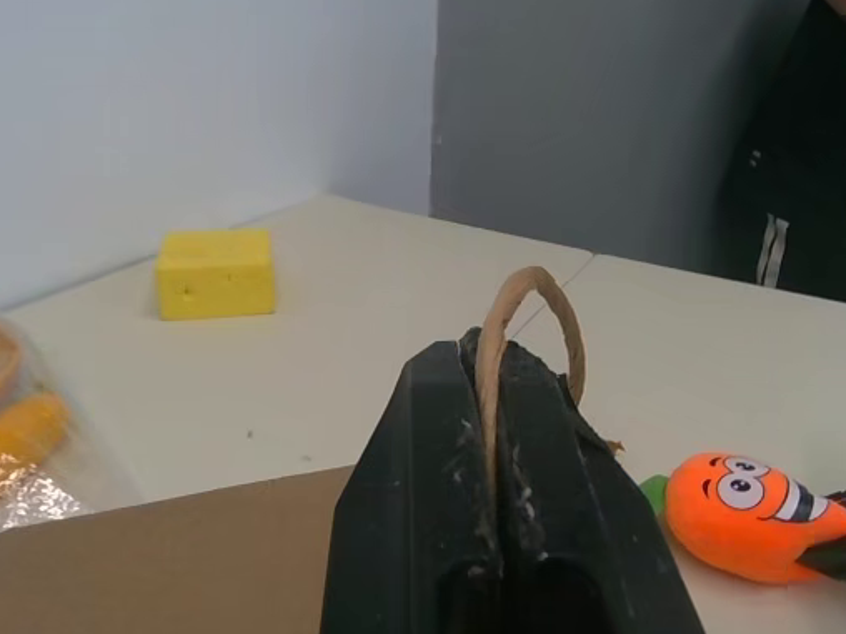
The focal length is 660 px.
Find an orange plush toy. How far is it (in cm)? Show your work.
Position in the image: (738, 511)
Edges: (788, 583), (804, 486)
Span in pixels = √((804 - 788)² + (583 - 486)²) = 98 px
Real span ≈ 4.7 cm
Distance = focal length × real span / span in pixels = 660 × 4.7 / 98 = 31.7 cm
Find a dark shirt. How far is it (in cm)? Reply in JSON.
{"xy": [826, 153], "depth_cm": 87.9}
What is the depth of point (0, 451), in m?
0.36
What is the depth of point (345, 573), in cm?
5.8
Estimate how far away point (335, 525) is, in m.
0.06
